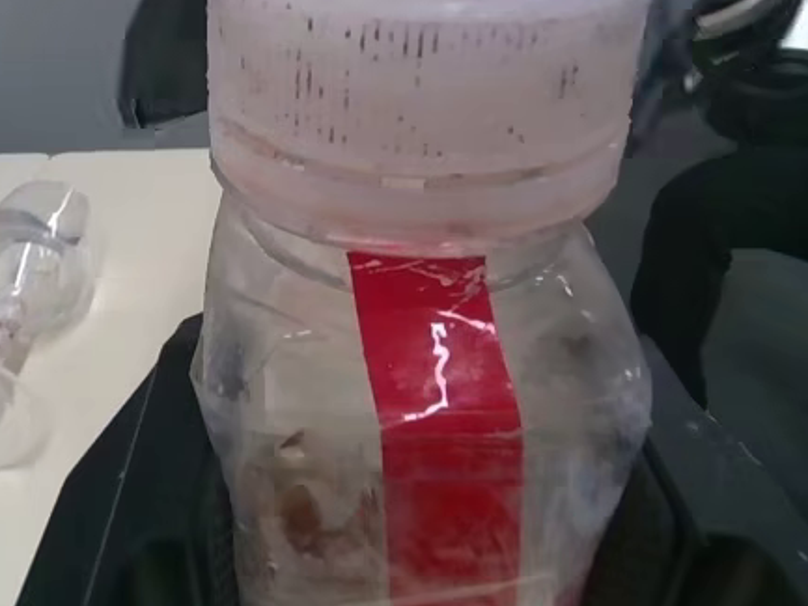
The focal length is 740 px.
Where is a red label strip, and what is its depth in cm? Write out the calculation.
Position in the image: (443, 392)
Endpoints: (386, 478), (523, 463)
Size in pixels = √((523 - 386)² + (478 - 463)²) = 138 px
True size ≈ 1.1 cm
Distance = focal length × true size / size in pixels = 740 × 1.1 / 138 = 5.9 cm
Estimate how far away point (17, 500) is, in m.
0.30
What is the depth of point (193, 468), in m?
0.06
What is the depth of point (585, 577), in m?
0.07
